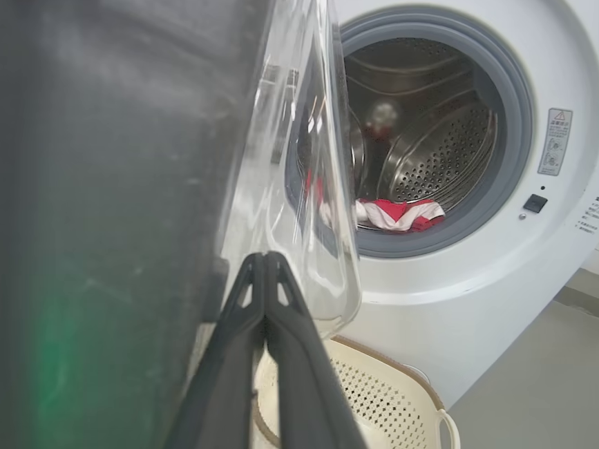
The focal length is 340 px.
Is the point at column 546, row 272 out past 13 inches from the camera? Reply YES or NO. YES.
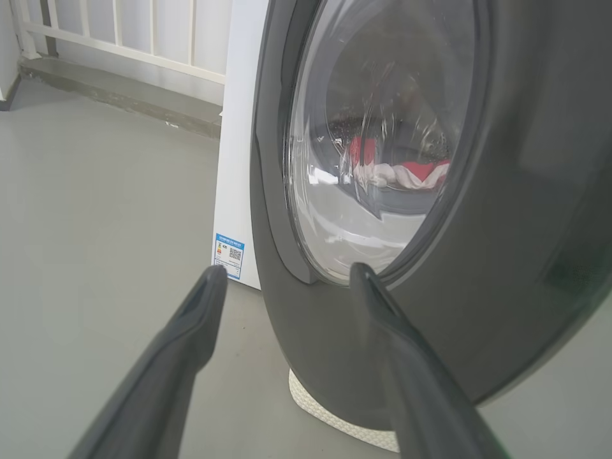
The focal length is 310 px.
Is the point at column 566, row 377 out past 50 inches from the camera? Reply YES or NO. NO.
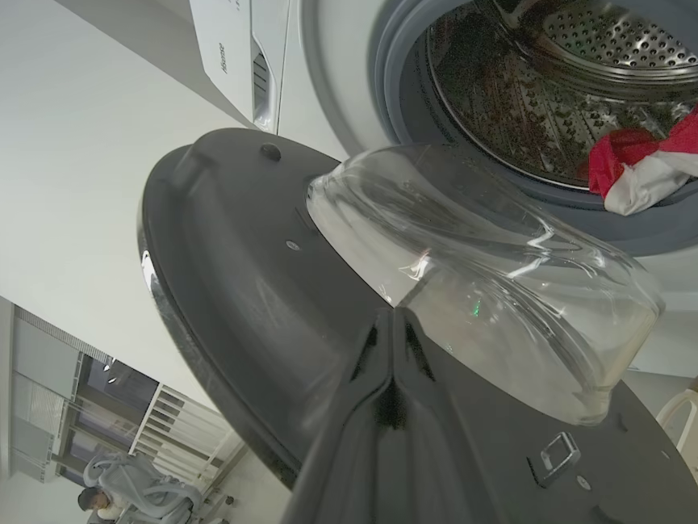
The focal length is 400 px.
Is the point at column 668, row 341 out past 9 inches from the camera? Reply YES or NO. YES.
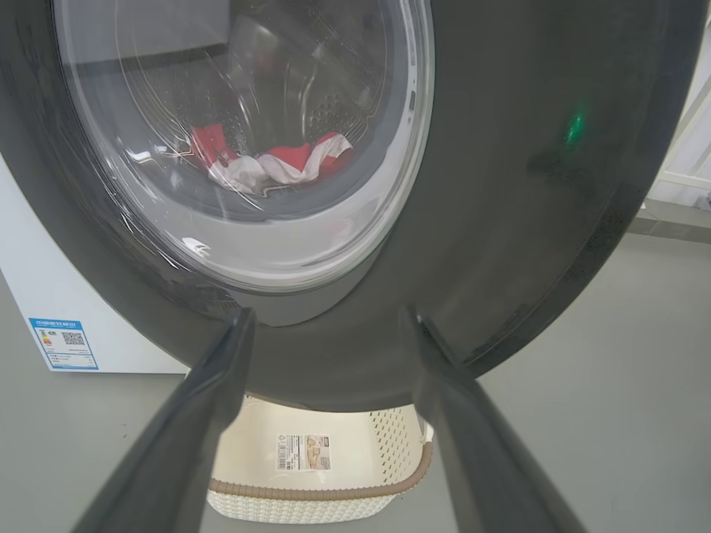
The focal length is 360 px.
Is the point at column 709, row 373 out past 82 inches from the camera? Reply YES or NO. NO.
